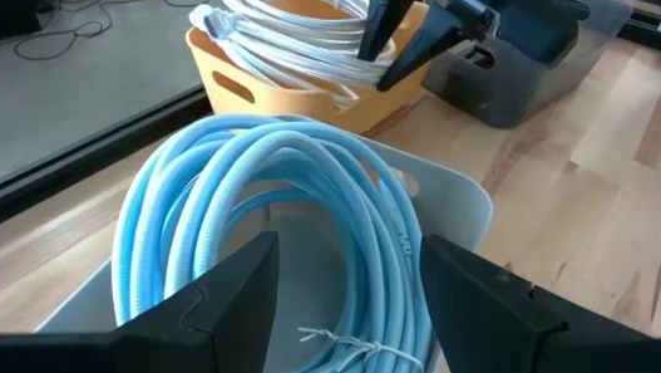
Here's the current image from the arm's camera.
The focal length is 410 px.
Q1. distance between the spot at pixel <565, 356> and the orange bin at <222, 69> (cm)?
A1. About 27.2 centimeters.

Q2. the depth at the spot at pixel <200, 107> (cm)?
A2. It's 36.3 centimeters away.

Q3. If I'm looking through this camera, how far away is the spot at pixel <310, 6> (cm)?
A3. Approximately 38.4 centimeters.

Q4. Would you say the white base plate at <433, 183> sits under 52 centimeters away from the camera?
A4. I can't see the white base plate here.

